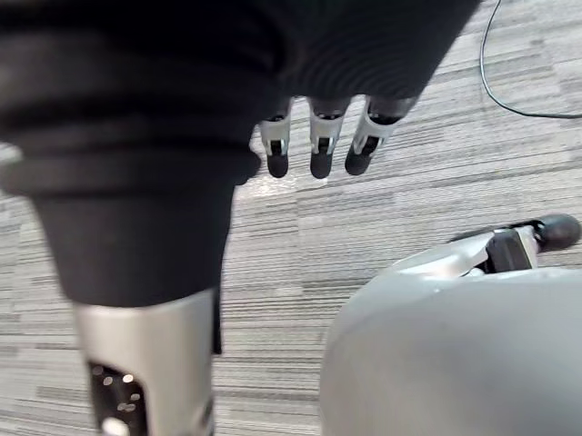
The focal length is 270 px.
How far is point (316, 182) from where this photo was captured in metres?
0.639

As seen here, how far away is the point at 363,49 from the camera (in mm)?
67

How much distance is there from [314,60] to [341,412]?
0.170 meters

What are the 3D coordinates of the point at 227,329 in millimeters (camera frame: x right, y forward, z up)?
(-127, 631, -234)

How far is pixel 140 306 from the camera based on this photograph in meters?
0.068

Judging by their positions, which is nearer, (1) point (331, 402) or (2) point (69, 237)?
(2) point (69, 237)

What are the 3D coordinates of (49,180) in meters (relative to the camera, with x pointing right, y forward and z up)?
(-0.049, 0.057, 0.010)

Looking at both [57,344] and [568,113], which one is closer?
[568,113]

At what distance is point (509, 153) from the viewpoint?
0.531 metres

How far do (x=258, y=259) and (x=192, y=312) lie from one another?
571 millimetres

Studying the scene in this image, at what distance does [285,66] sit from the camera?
0.064m

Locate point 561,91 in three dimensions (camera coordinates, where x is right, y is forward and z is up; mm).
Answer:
(547, 524, 268)

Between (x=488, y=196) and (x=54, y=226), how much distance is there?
0.646 m

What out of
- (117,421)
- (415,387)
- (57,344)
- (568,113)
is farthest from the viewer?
(57,344)

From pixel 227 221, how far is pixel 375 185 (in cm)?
57.0

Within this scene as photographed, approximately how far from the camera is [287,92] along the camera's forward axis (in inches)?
2.89

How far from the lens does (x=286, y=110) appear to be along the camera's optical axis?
13.6 centimetres

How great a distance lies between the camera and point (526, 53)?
55.8 centimetres

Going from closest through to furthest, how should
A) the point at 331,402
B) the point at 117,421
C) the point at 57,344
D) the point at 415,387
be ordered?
the point at 117,421, the point at 415,387, the point at 331,402, the point at 57,344

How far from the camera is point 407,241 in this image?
21.66 inches

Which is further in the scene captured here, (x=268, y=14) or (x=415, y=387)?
(x=415, y=387)

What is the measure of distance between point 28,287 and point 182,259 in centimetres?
116.3

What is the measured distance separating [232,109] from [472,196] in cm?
61.1
